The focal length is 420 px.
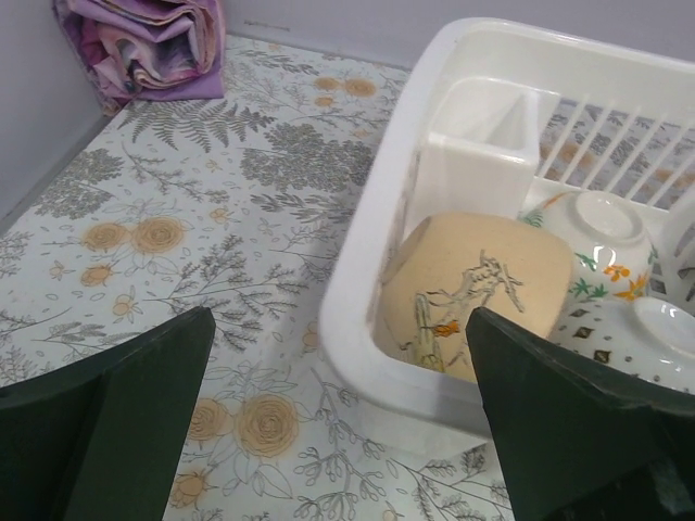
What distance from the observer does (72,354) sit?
0.917 ft

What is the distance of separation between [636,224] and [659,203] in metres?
0.09

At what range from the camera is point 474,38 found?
31.4cm

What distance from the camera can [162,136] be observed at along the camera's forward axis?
16.72 inches

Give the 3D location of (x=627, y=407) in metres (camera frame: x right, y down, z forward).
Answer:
(0.046, 0.023, 0.069)

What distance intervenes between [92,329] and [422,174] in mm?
258

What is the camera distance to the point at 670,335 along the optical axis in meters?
0.23

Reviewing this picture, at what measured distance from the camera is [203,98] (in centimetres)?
47.0

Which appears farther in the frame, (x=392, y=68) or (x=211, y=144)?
(x=392, y=68)

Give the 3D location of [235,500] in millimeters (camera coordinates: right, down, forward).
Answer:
(-66, 133, 238)

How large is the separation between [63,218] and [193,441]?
0.23 m

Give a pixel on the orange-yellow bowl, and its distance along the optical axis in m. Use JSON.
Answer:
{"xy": [478, 287], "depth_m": 0.192}

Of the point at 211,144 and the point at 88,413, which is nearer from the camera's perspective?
the point at 88,413

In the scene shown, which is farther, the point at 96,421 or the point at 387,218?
the point at 387,218

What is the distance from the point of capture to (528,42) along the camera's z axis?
1.039 ft

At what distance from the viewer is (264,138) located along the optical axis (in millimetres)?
439

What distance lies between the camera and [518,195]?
0.990 ft

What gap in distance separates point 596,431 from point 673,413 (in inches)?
0.62
